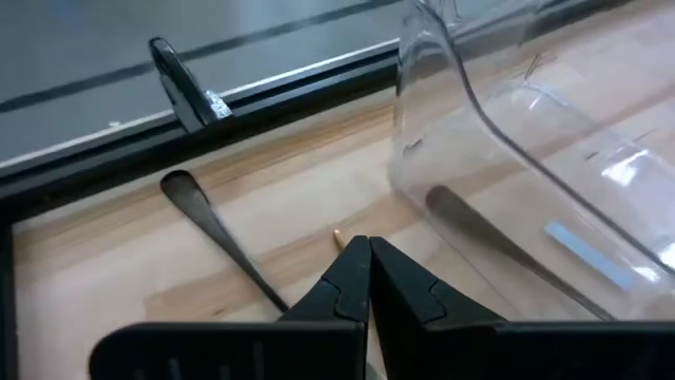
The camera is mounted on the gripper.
depth reading for point <189, 270>:
6.5in
depth reading for point <228, 225>:
7.0in
range to point <486, 192>:
7.6in
sensor-to-point <320, 144> distance:
8.1in
point <332, 222> z-depth:
7.1in
estimated depth of point <415, 152>:
8.1in
point <567, 186> distance from viewpoint:
7.8in
